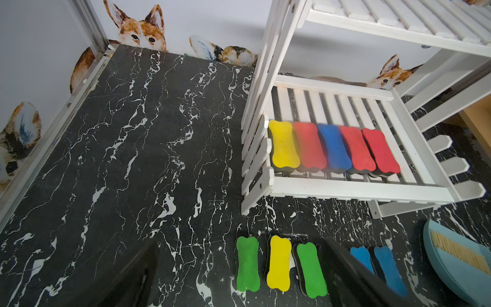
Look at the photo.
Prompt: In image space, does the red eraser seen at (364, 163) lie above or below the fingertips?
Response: Above.

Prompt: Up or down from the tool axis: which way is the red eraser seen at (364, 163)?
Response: Down.

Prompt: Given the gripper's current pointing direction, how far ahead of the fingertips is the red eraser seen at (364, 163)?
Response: 13.8 cm.

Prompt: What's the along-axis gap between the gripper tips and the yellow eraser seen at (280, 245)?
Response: 13.3 cm.

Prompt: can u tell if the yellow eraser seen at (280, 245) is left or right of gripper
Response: Right.

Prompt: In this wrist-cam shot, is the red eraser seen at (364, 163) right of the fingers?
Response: Yes.

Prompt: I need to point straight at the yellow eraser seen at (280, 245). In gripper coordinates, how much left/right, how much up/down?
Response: Right 6.9 cm, down 18.4 cm.

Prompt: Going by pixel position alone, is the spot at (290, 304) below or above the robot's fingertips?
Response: Below.

